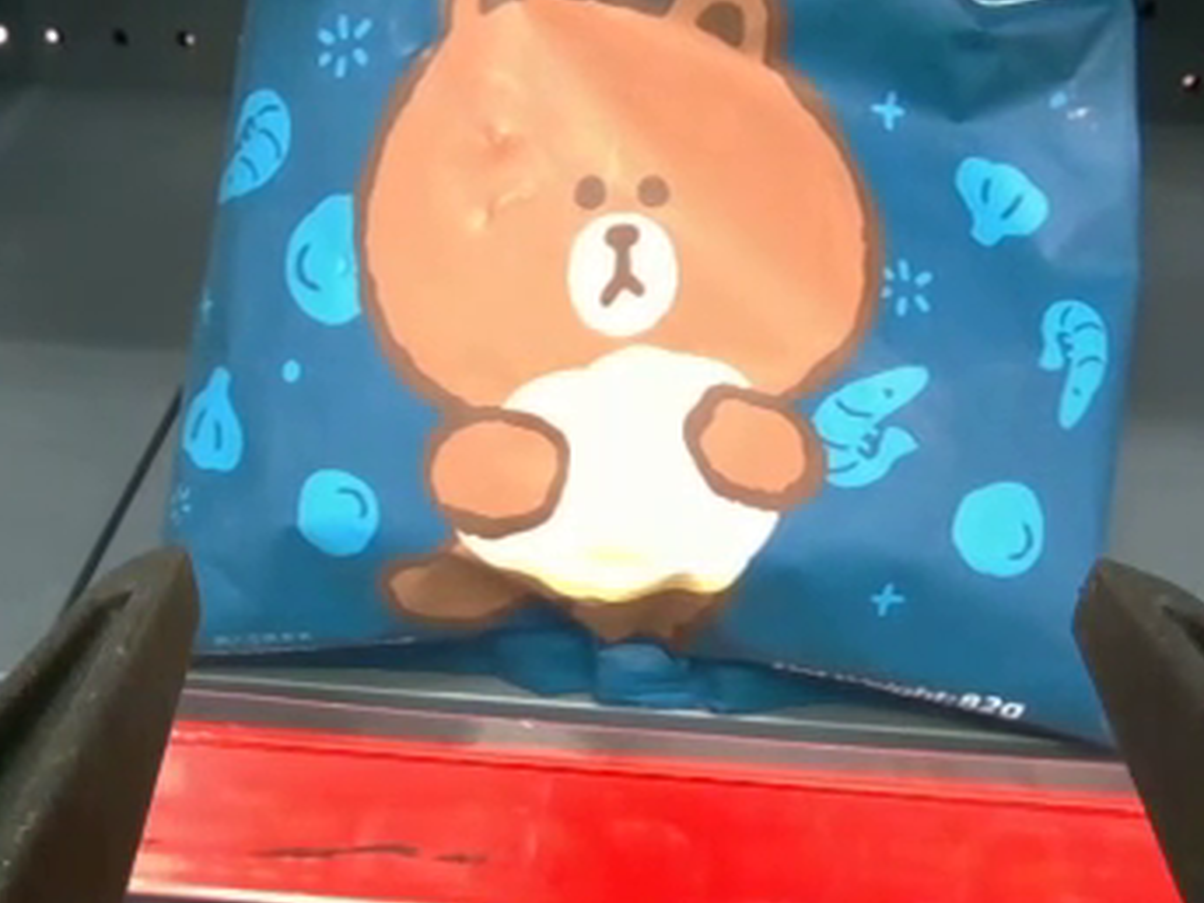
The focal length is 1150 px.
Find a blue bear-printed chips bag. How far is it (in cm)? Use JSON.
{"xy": [666, 313], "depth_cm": 18.9}
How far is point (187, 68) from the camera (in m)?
0.432
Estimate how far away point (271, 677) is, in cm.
24.0
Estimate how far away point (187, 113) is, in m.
0.422
